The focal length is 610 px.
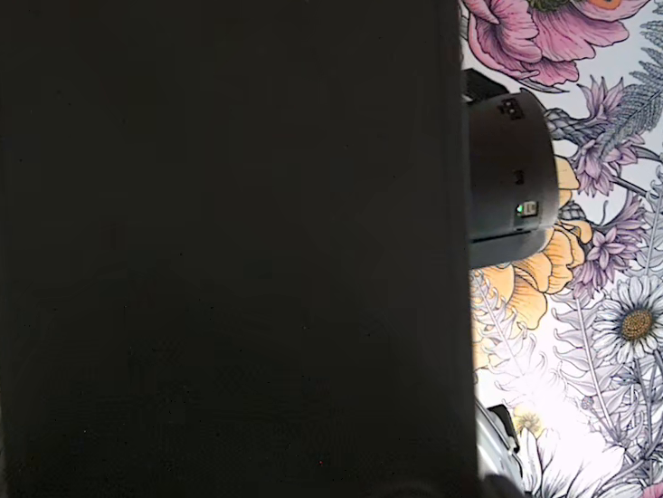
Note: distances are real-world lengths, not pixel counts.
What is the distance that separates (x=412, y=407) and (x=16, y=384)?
0.181 feet

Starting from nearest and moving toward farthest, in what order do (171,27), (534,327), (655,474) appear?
(171,27) → (534,327) → (655,474)

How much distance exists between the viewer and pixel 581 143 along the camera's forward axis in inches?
32.82

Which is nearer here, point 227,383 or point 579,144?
point 227,383

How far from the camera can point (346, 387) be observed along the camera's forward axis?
0.089 m

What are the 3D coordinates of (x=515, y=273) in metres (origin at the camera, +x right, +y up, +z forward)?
(0.239, -0.025, 0.868)

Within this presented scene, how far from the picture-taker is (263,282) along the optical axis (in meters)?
0.084

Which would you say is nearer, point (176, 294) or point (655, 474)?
point (176, 294)

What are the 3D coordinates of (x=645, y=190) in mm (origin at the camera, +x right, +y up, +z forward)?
(407, 79, 864)

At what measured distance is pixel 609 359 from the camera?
3.022 ft

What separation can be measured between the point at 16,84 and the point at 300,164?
38 mm

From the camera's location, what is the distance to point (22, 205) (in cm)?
7.6

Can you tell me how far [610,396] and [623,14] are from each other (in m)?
0.486

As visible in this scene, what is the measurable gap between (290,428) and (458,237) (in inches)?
1.34

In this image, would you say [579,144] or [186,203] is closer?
[186,203]

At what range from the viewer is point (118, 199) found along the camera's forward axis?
0.256 ft

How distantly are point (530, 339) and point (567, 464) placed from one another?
18.6 cm

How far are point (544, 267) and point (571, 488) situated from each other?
312 millimetres

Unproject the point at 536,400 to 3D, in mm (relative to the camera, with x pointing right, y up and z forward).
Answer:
(276, -189, 922)

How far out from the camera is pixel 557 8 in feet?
2.568

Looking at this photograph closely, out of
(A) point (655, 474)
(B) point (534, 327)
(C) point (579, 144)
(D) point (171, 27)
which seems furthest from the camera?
(A) point (655, 474)

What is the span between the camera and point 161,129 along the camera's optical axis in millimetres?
77

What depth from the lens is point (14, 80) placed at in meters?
0.072
